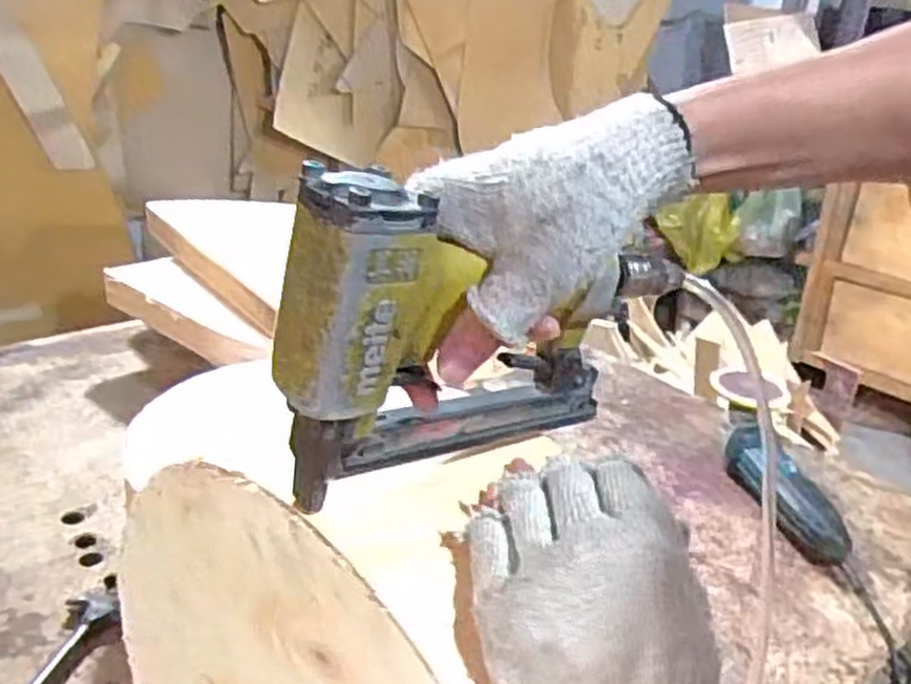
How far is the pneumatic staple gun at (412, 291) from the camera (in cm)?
36.5
